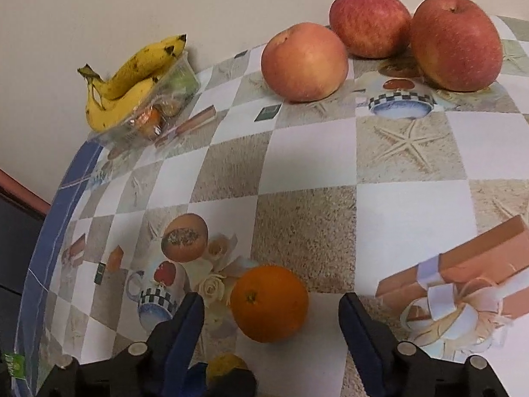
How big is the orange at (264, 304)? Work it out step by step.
True size ~ 3.7 cm
Endpoints: (233, 315), (306, 291)
Apparent size = sqrt((306 - 233)**2 + (315 - 291)**2) = 77 px
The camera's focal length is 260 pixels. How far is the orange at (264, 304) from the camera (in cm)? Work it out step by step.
Depth = focal length * true size / apparent size = 260 * 3.7 / 77 = 12.5 cm
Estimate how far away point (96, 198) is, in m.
0.33
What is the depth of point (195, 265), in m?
0.18
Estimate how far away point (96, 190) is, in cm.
34.4
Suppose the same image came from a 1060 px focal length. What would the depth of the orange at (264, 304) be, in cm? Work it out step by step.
Depth = focal length * true size / apparent size = 1060 * 3.7 / 77 = 50.9 cm
